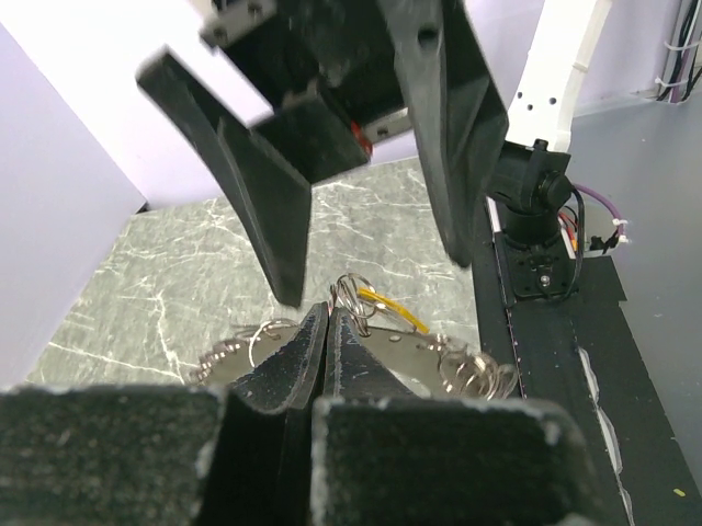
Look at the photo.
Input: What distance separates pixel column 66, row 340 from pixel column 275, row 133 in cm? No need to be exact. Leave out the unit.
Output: 69
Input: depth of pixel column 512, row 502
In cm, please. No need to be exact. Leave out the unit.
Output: 3
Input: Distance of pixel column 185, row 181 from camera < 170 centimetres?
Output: Yes
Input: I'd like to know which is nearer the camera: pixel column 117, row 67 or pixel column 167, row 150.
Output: pixel column 117, row 67
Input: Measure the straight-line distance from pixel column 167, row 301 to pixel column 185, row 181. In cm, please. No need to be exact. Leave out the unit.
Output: 32
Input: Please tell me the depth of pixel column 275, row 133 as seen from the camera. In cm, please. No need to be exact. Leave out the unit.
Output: 21
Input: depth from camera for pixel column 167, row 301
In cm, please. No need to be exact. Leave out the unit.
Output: 70
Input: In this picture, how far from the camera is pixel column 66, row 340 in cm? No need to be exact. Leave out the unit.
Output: 72
